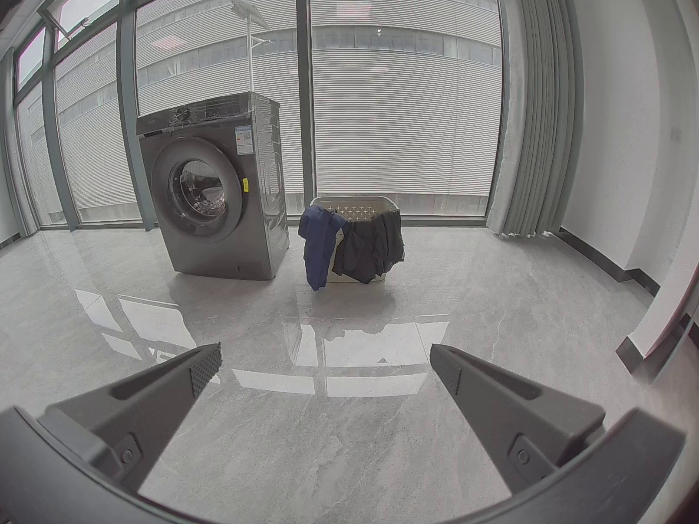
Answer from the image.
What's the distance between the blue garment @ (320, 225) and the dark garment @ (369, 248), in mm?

224mm

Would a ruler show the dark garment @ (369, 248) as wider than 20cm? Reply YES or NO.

YES

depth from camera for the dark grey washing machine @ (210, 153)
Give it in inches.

31.3in

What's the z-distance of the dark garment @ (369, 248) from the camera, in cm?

91.5cm

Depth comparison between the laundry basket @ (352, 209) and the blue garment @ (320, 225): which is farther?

the laundry basket

